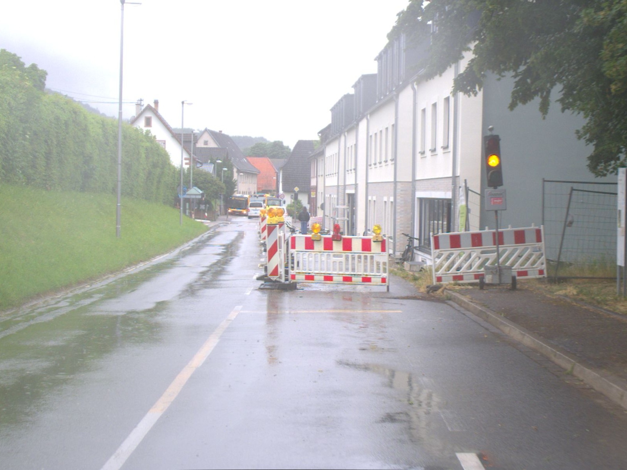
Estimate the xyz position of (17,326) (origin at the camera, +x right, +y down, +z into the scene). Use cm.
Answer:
(-480, 146, 2165)

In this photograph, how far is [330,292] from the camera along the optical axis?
24765 mm

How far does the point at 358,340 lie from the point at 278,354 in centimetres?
232

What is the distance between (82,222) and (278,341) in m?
11.2

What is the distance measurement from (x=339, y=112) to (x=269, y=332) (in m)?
4.68

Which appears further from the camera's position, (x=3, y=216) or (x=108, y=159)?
(x=108, y=159)

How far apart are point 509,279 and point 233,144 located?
6.34m

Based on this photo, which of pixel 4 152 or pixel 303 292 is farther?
pixel 4 152

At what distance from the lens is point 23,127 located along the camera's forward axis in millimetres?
41435

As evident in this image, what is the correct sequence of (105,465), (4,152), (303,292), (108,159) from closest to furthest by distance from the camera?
(105,465) → (303,292) → (4,152) → (108,159)

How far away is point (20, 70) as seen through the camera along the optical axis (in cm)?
4097

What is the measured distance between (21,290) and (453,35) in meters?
8.99

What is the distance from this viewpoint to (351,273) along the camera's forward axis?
26.3m

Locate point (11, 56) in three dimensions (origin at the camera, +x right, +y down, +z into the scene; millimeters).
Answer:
(-9730, -5703, 43114)

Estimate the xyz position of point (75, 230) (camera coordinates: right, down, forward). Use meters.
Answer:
(-6.16, -0.10, 34.58)

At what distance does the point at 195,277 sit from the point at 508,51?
7.77 meters

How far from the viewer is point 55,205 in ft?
118

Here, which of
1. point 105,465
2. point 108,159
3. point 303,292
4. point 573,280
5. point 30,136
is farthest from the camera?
point 108,159

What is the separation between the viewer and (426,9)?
24.8 metres

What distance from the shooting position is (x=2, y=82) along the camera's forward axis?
3820 cm

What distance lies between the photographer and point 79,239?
3357 centimetres

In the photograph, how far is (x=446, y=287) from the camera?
81.0ft

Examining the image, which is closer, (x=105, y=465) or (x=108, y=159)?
(x=105, y=465)
